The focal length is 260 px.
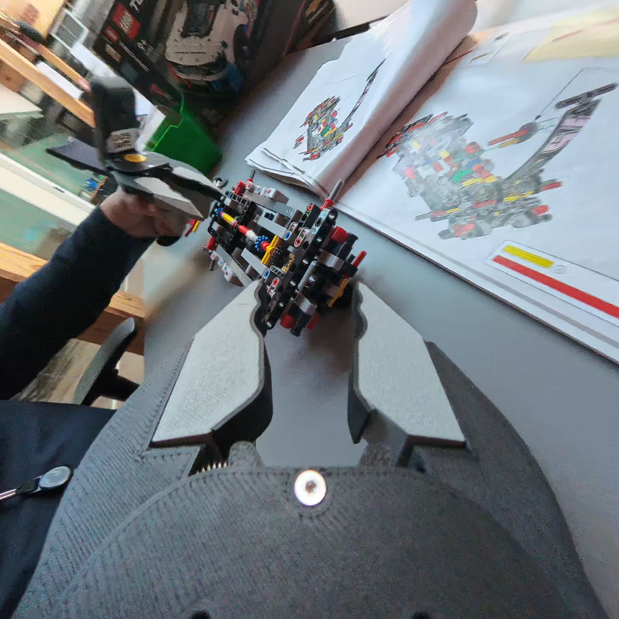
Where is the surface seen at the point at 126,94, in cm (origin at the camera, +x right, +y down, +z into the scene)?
(-21.3, -25.1, 30.3)

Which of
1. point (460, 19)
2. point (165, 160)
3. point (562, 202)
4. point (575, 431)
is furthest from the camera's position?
point (165, 160)

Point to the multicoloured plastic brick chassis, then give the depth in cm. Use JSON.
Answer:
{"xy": [281, 251], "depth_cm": 19.3}

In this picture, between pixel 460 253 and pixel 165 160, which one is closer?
pixel 460 253

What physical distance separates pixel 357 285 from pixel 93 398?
2.178 feet

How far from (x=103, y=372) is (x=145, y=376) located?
0.252m

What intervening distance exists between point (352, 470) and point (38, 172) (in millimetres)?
6608

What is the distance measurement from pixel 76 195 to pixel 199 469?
6645 millimetres

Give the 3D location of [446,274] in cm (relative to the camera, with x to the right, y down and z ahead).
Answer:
(8.7, -2.2, 16.5)

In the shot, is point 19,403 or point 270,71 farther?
point 270,71

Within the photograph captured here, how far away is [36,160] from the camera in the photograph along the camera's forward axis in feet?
14.606

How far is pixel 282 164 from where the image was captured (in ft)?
1.099

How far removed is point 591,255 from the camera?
0.123 meters

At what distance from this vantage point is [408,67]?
0.723ft

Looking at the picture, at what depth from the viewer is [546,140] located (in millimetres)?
156

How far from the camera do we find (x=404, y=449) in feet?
0.208

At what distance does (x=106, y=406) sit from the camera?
184.3 cm

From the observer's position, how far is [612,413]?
0.102 m
